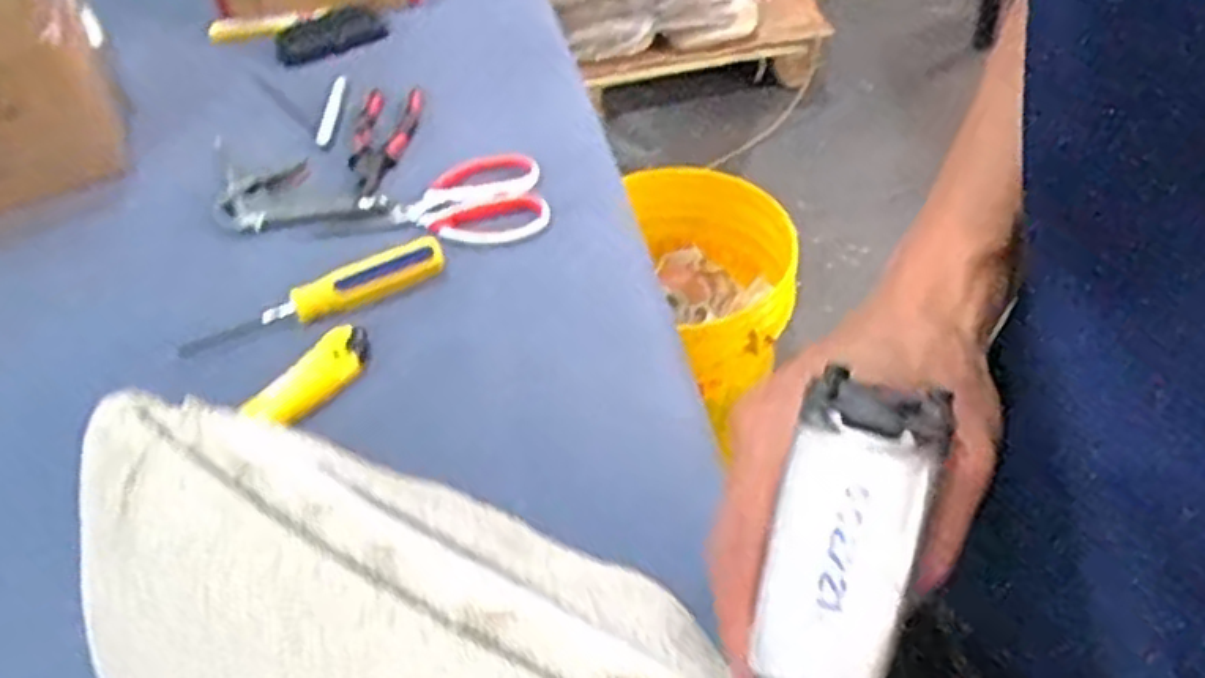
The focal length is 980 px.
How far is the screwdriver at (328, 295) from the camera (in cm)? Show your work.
Edges: (178, 350), (444, 252)
True size across the line of sight ≈ 20.8 cm
Size in pixels = √((444 − 178)² + (350 − 252)²) = 283 px
Depth = focal length × true size ÷ size in pixels = 980 × 20.8 ÷ 283 = 72.0 cm
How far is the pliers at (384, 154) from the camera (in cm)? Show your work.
Edges: (412, 88), (372, 195)
True size across the line of sight ≈ 10.1 cm
Size in pixels = √((412 − 372)² + (195 − 88)²) = 114 px
Depth = focal length × true size ÷ size in pixels = 980 × 10.1 ÷ 114 = 86.8 cm
